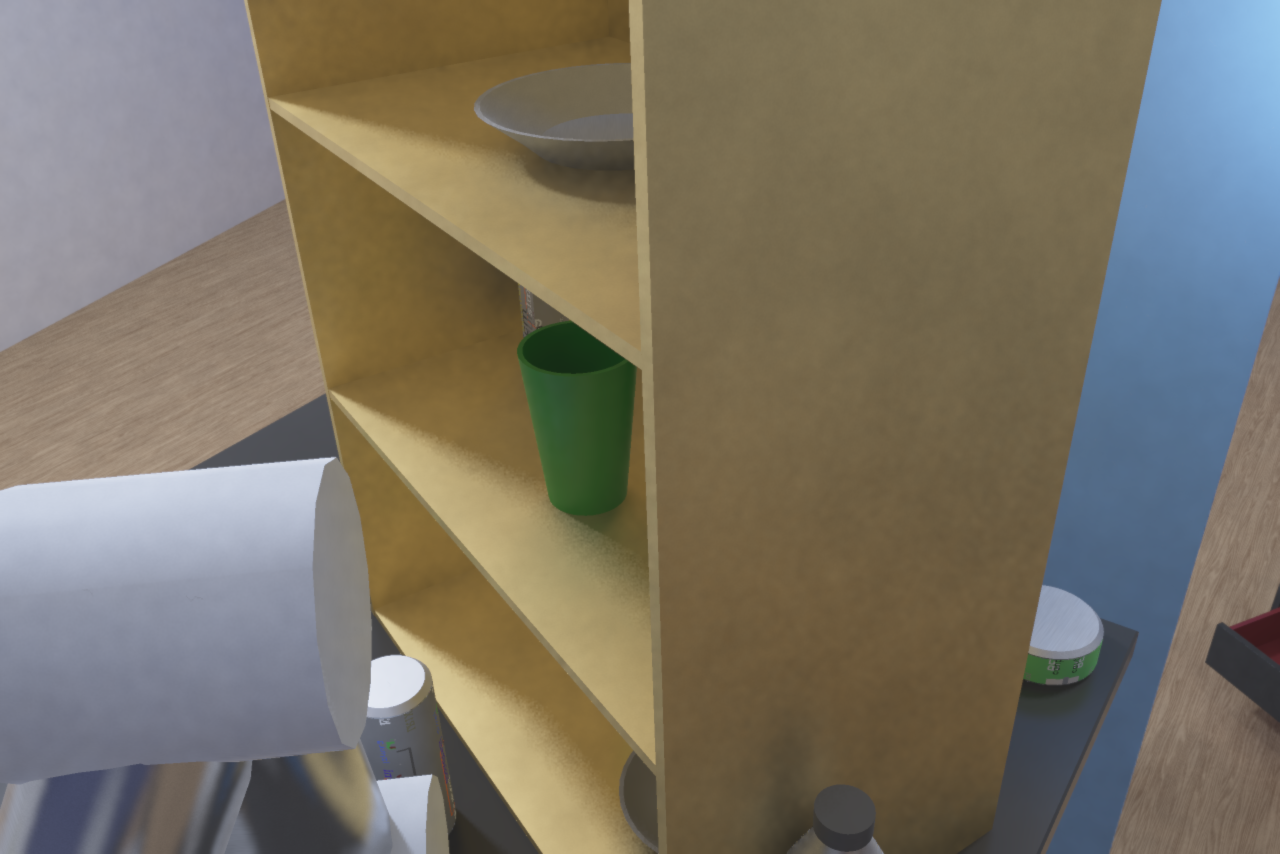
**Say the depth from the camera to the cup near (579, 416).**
About 62.8 cm

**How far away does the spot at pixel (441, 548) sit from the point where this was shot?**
About 94.4 cm

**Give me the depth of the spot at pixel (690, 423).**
About 41.3 cm

